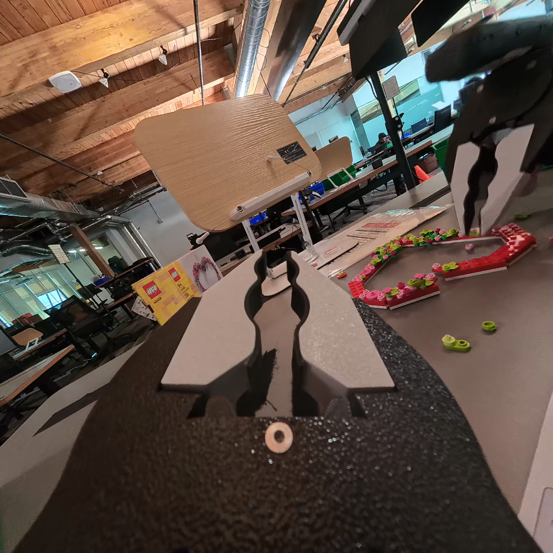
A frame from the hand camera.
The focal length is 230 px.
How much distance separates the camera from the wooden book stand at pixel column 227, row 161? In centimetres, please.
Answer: ~44.7 cm
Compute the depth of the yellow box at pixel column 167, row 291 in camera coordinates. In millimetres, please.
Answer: ~335 mm
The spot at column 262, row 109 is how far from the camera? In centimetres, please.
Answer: ~51.8 cm
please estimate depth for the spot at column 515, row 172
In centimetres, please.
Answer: ~21.9 cm
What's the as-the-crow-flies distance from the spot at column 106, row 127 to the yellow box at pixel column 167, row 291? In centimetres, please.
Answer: ~475.7 cm
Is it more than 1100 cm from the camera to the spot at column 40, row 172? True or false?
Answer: false
